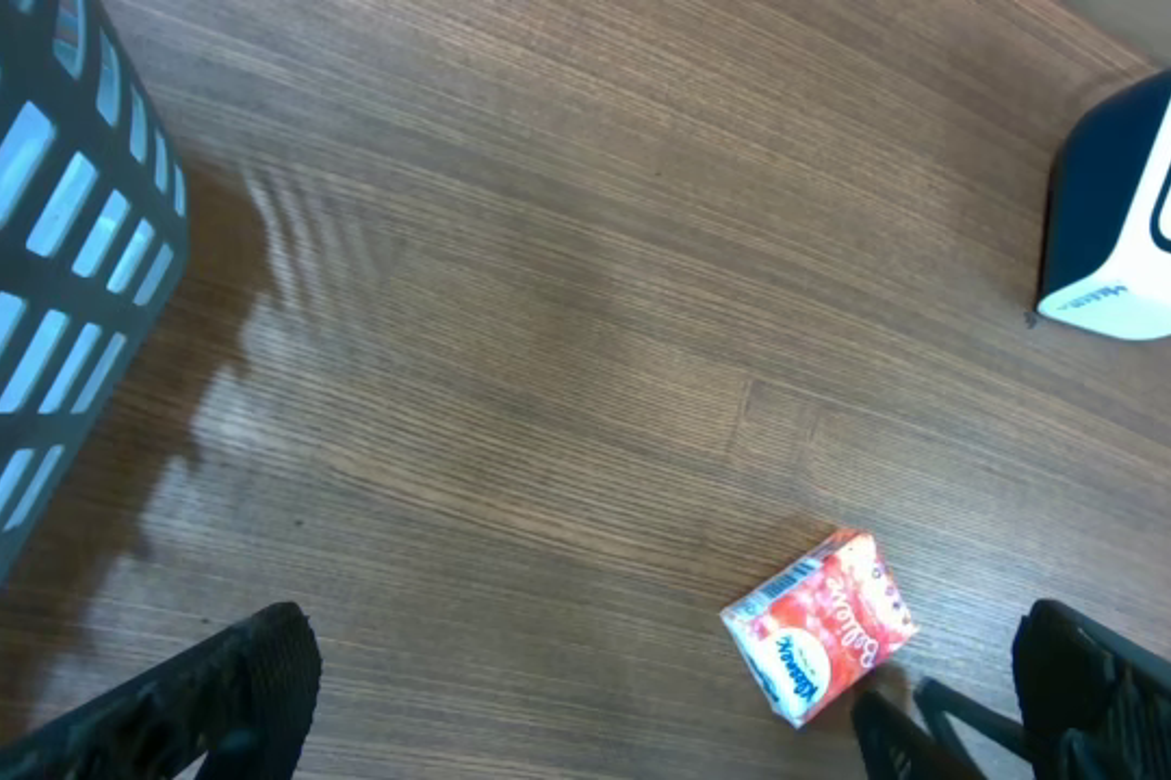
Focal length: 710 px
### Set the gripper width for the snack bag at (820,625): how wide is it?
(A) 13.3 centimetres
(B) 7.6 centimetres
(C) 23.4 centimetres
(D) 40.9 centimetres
B

